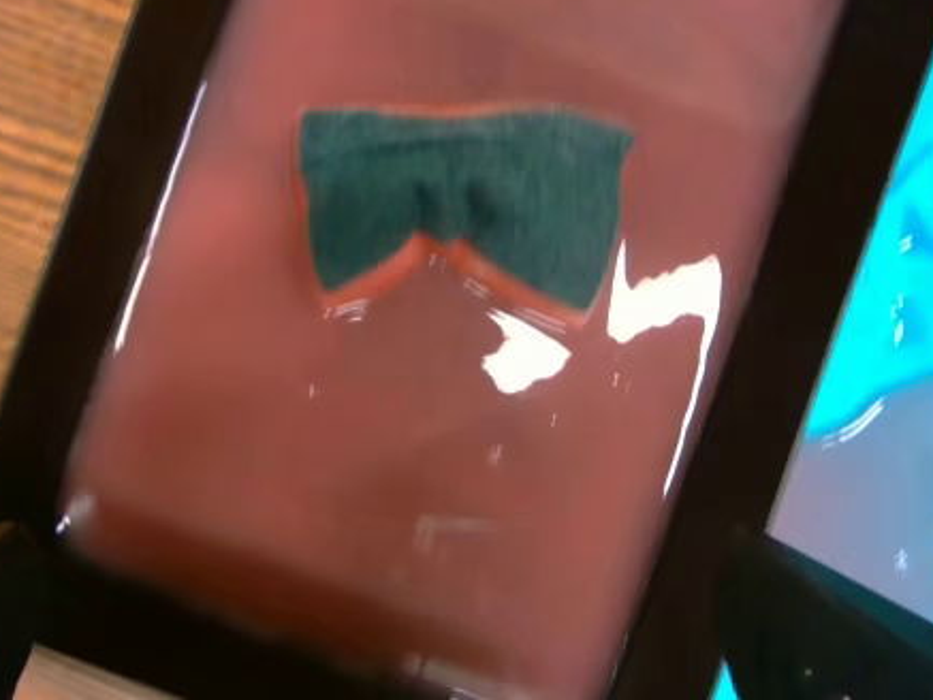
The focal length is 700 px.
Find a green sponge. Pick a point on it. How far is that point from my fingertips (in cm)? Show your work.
Where the fingertips would meet: at (373, 563), depth ~ 9.5 cm
Green sponge: at (498, 180), depth ~ 17.7 cm
Forward = object depth - fingertip depth = 17.7 - 9.5 = 8.2 cm
Right of the fingertips ~ 3.1 cm
Down from the fingertips ~ -6.9 cm
Total distance = sqrt(forward**2 + right**2 + down**2) = sqrt(8.2**2 + 3.1**2 + (-6.9)**2) = 11.2 cm
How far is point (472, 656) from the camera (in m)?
0.20
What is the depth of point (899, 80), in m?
0.17
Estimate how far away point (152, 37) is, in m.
0.18
